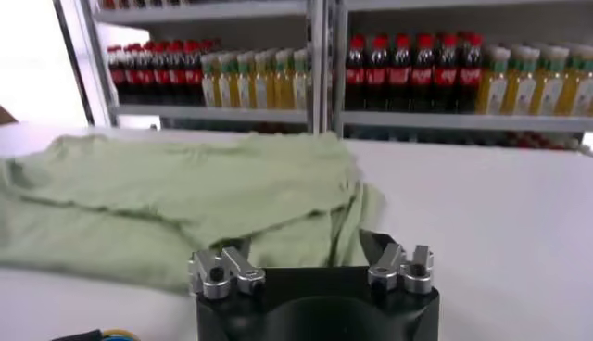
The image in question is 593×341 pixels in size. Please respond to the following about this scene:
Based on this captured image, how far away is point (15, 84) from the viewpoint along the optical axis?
2277 mm

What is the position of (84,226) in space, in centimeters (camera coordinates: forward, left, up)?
(33.6, 23.7, -5.8)

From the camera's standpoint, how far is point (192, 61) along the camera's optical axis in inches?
45.82

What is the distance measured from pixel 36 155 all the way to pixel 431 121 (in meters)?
1.007

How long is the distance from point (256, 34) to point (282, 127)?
43.5cm

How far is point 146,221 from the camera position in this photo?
34.0 cm

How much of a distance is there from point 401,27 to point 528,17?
43.7 cm

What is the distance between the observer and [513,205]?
346 millimetres

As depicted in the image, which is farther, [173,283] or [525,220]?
[525,220]

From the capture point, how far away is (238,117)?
1.171m

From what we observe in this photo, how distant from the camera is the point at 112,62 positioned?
1252 mm

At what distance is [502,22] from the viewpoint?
3.672 feet

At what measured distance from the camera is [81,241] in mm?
310

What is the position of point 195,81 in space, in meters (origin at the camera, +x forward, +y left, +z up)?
(1.182, 0.401, 0.359)

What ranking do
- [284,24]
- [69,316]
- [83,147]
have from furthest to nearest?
[284,24] → [83,147] → [69,316]

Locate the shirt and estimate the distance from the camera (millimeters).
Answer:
[186,200], 376 millimeters

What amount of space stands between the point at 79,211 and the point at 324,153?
341 millimetres

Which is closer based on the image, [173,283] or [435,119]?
[173,283]
